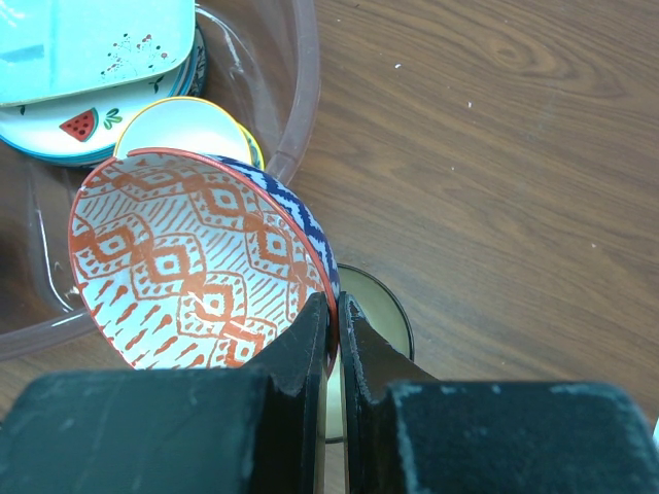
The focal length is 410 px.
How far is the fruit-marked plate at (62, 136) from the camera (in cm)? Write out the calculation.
Real size ≈ 18.4 cm
Opposite edges: (17, 149), (206, 68)
Size in pixels = sqrt((206 - 17)^2 + (149 - 68)^2) = 206 px
Distance = focal length * real size / size in pixels = 410 * 18.4 / 206 = 36.6 cm
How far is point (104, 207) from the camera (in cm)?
16.5
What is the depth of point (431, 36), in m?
0.435
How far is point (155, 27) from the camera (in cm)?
35.5
